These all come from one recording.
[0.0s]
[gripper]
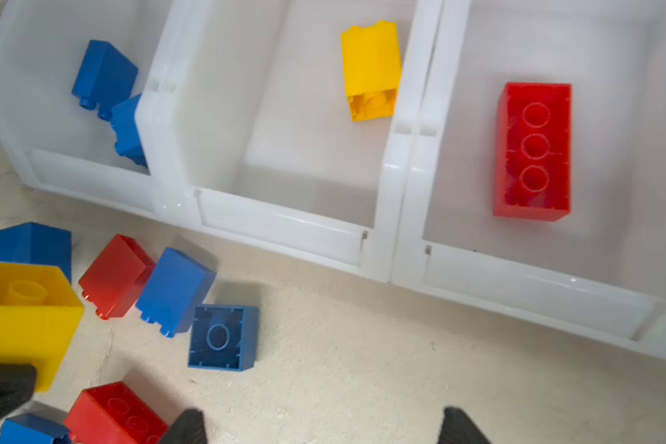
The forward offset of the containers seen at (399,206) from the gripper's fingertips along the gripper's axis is 3.5 inches.
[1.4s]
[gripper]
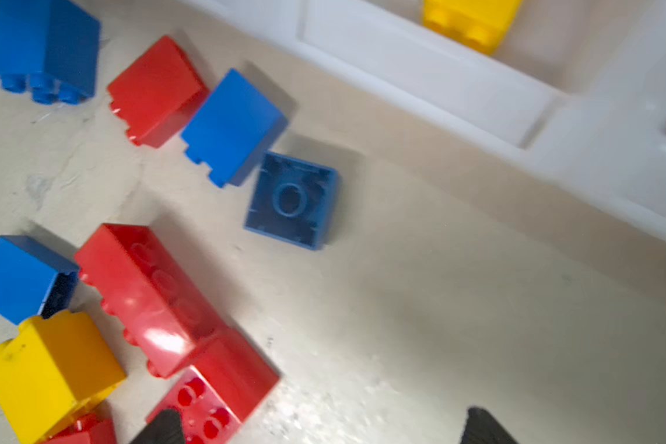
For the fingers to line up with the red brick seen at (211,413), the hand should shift 1.8 inches left.
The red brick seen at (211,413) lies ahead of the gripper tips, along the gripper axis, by 2.0 inches.
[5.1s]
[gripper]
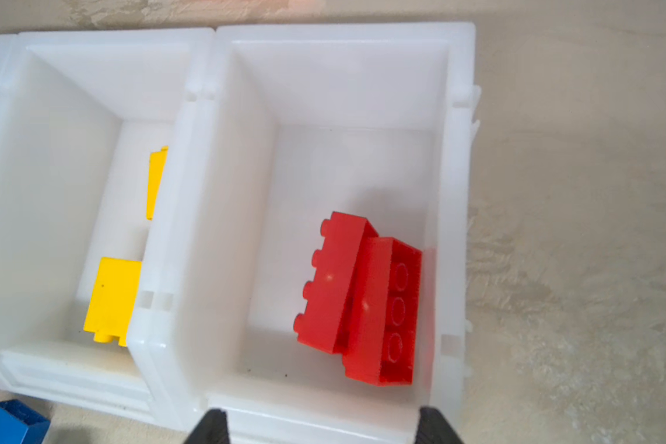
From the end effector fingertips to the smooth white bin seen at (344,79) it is 6.1 inches.
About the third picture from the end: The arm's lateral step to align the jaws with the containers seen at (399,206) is 1.4 inches right.
